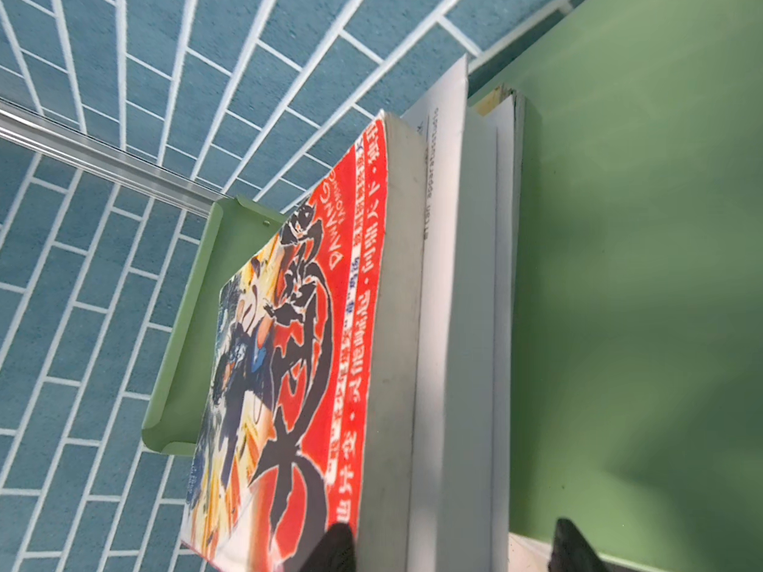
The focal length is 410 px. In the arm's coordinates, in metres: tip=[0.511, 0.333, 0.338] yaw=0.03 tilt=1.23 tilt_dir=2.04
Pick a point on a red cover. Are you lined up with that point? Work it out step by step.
Red cover: at (273, 488)
Spot straight below the gripper: (513, 545)
Gap right in the image ≈ -0.076 m
Gap up in the image ≈ 0.018 m
Image right, in the arm's axes = (cos(yaw), sin(yaw)) = (cos(0.03), sin(0.03)) = (1.000, 0.030)
Image up, in the arm's axes = (-sin(yaw), cos(yaw)) = (-0.030, 1.000)
Move = gap right * image right + gap up * image up = -0.076 * (1.000, 0.030) + 0.018 * (-0.030, 1.000) = (-0.077, 0.016) m
New position = tip + move = (0.511, 0.333) + (-0.077, 0.016) = (0.434, 0.349) m
Length of the move = sqrt((-0.077)^2 + 0.016^2) = 0.079 m
Lined up (within 0.02 m)? 0.079 >= 0.02, so no
